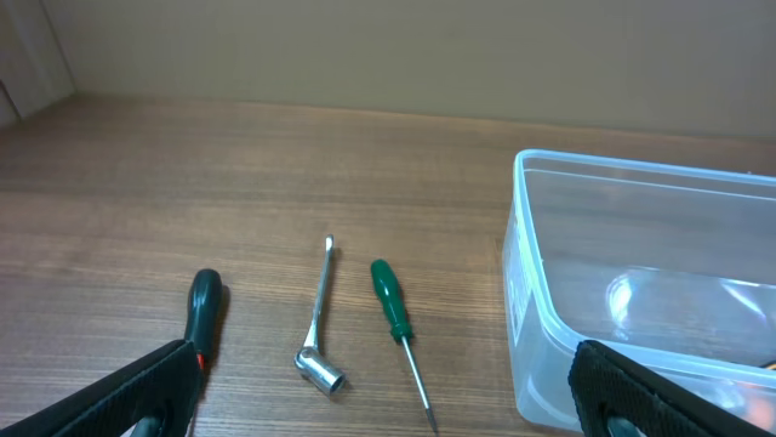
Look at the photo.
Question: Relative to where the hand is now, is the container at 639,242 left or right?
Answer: right

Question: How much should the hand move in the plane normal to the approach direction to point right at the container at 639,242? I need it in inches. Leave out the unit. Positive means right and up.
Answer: [8.5, -3.7]

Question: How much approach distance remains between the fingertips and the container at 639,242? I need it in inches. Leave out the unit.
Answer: 8.8

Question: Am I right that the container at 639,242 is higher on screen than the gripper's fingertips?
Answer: yes

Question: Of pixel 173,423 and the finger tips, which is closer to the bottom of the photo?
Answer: pixel 173,423

